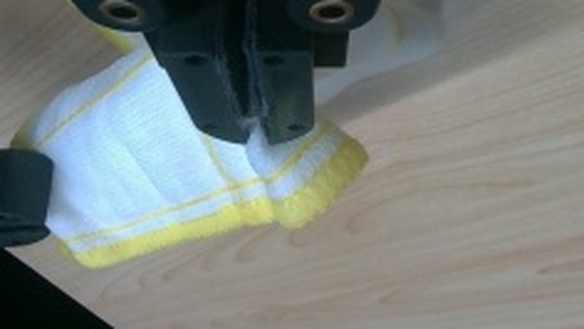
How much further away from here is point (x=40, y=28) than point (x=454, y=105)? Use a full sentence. How much farther point (x=40, y=28) is than point (x=454, y=105) from the camera: 4.6 centimetres.
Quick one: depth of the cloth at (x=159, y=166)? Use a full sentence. Looking through the camera, the cloth at (x=159, y=166) is about 13.8 centimetres away.
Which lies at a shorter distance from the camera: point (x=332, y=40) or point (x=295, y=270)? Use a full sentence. Of point (x=332, y=40) and point (x=295, y=270), the shallower in depth is point (x=332, y=40).
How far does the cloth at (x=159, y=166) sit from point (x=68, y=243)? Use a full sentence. A string stretched from point (x=68, y=243) to the cloth at (x=159, y=166) would measure 5.8 centimetres.
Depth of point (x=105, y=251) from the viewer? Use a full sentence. The scene depth at point (x=105, y=251) is 17.1 centimetres.
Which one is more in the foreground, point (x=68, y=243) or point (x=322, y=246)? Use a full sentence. Between point (x=322, y=246) and point (x=68, y=243), the nearer to the camera turns out to be point (x=68, y=243).
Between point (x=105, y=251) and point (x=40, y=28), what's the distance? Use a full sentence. The segment joining point (x=105, y=251) and point (x=40, y=28) has a length of 13.6 centimetres.
